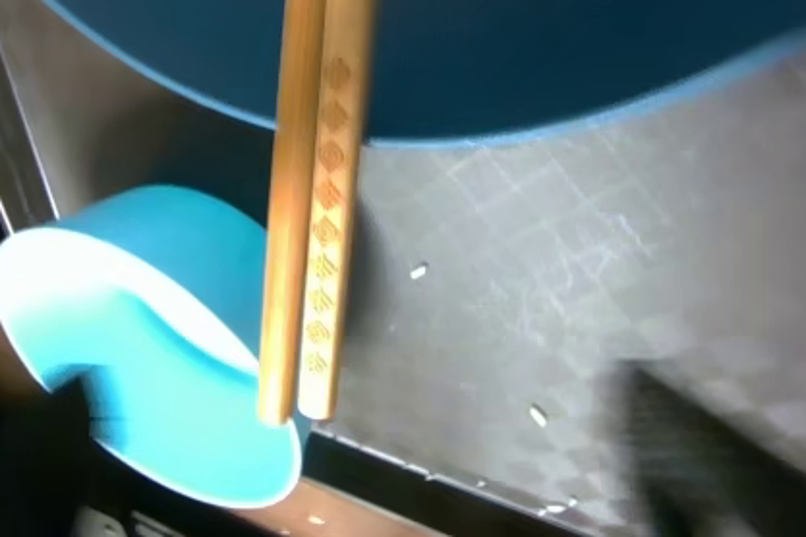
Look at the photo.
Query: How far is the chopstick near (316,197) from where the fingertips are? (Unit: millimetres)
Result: 36
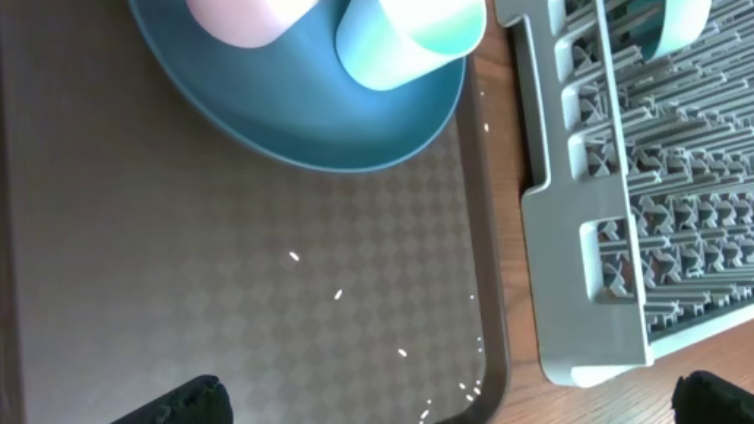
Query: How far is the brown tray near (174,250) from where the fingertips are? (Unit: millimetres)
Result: 219
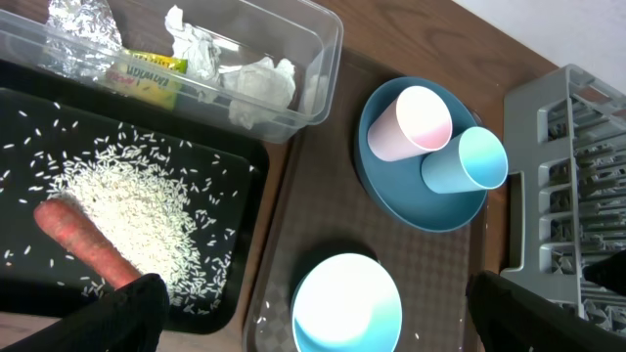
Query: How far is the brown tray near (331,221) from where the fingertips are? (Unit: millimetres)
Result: 284
